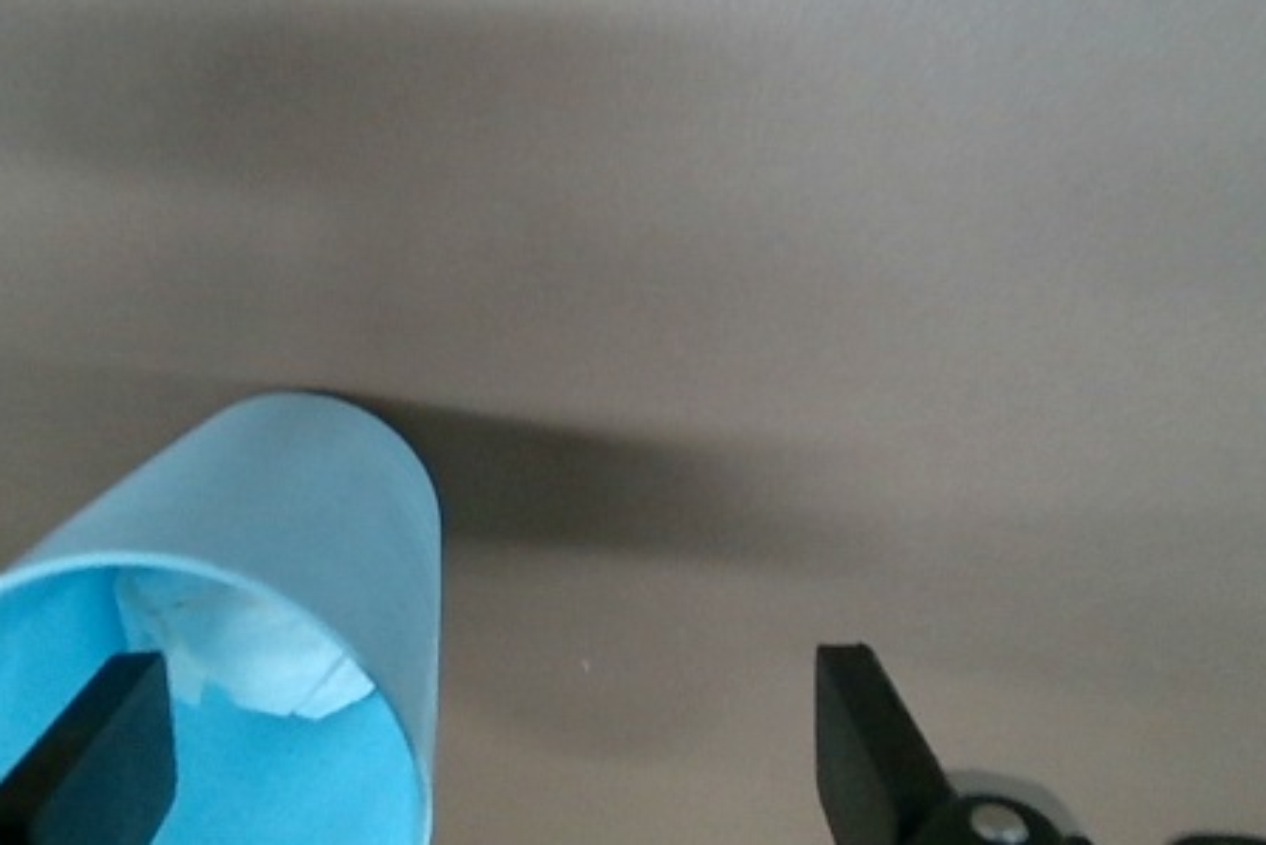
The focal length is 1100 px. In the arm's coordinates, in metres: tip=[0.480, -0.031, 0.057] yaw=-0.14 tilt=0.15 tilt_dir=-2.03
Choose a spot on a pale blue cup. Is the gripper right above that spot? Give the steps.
Pale blue cup: at (295, 501)
Going straight down, the gripper lands at: (527, 482)
Offset right in the picture ~ -0.031 m
Offset up in the picture ~ 0.022 m
Picture right, in the arm's axes = (cos(yaw), sin(yaw)) = (cos(-0.14), sin(-0.14)) = (0.990, -0.140)
Picture up, in the arm's axes = (-sin(yaw), cos(yaw)) = (0.140, 0.990)
Move = offset right * picture right + offset up * picture up = -0.031 * (0.990, -0.140) + 0.022 * (0.140, 0.990) = (-0.028, 0.026) m
Goal = tip + move = (0.480, -0.031) + (-0.028, 0.026) = (0.452, -0.005) m
Length of the move = sqrt((-0.028)**2 + 0.026**2) = 0.038 m
Lined up (within 0.02 m)? 0.038 >= 0.02, so no
